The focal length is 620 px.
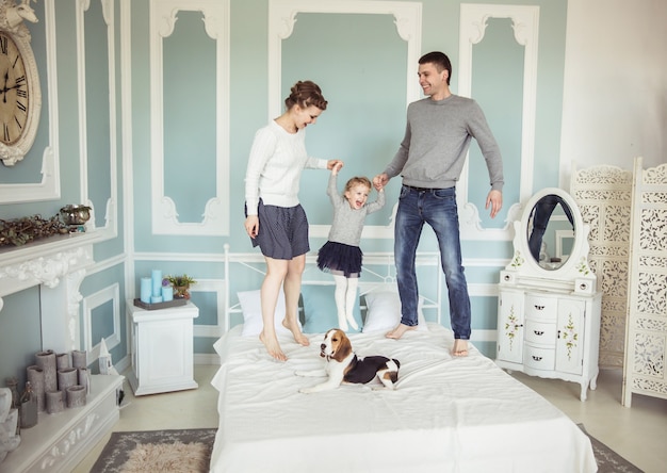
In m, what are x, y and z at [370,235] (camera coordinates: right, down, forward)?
(0.28, 0.00, 4.74)

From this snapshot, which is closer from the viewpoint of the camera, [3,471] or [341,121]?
[3,471]

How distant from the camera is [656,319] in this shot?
3900 millimetres

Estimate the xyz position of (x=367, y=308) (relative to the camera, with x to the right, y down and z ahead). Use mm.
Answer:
(237, 508, 4363)

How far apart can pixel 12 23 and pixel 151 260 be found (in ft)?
7.31

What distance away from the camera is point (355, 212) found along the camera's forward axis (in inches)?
150

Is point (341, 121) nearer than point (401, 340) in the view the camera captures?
No

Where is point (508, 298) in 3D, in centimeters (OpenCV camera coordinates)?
(125, 44, 441)

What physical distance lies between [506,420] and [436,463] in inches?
13.8

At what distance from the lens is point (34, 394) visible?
3.05 m

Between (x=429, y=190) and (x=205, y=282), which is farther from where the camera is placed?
(x=205, y=282)

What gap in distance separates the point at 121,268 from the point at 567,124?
355 centimetres

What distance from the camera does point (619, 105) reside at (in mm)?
4711

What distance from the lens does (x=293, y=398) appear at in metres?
2.70

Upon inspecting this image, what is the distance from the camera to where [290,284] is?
12.2 ft

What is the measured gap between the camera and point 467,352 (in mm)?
3434

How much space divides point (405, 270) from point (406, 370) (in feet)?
2.67

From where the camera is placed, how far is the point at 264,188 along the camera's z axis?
340 centimetres

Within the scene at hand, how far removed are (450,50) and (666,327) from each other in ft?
8.00

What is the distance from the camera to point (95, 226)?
4.12 meters

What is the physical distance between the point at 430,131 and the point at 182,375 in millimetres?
2274

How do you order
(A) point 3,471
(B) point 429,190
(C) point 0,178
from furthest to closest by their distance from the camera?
(B) point 429,190, (C) point 0,178, (A) point 3,471

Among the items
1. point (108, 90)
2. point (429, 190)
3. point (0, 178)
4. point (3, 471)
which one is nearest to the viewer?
point (3, 471)
